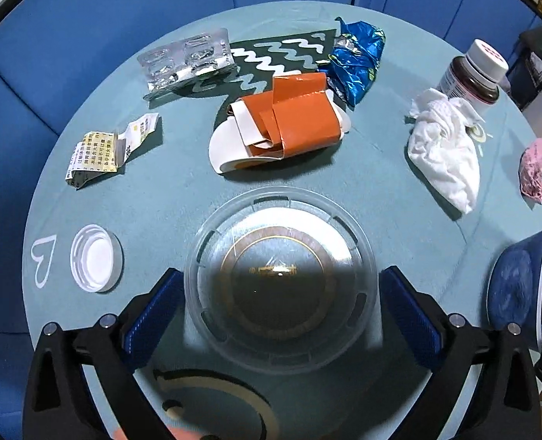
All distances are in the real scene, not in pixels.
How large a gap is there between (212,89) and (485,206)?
0.22m

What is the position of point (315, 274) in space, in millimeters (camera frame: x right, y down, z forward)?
(22, 27, 115)

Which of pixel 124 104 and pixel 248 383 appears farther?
pixel 124 104

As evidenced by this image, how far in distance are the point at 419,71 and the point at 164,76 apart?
22.3 centimetres

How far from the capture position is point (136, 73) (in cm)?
17.5

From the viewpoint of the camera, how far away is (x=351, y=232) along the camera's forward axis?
12.0 cm

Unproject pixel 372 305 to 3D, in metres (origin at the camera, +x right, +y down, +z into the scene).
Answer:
(0.050, 0.044, 0.108)

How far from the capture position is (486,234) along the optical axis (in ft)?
0.36

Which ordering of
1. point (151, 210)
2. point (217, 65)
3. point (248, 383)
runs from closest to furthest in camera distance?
point (248, 383) → point (151, 210) → point (217, 65)

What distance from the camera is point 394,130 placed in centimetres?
13.6

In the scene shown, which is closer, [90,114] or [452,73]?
[452,73]

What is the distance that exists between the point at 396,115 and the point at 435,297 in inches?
4.82

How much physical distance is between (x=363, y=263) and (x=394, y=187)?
49 millimetres

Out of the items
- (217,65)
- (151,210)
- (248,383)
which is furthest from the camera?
(217,65)

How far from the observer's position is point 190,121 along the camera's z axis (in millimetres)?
146

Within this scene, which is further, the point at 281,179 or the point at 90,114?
the point at 90,114

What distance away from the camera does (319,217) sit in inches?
4.83

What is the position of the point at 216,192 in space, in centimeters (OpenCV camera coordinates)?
(-3.0, -1.5, 13.0)

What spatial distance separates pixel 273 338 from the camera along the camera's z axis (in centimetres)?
10.7

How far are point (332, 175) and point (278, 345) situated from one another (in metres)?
0.10

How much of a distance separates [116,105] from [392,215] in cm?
23.2

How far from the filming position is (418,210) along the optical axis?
0.12 m

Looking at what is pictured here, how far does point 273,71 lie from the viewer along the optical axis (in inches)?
6.15
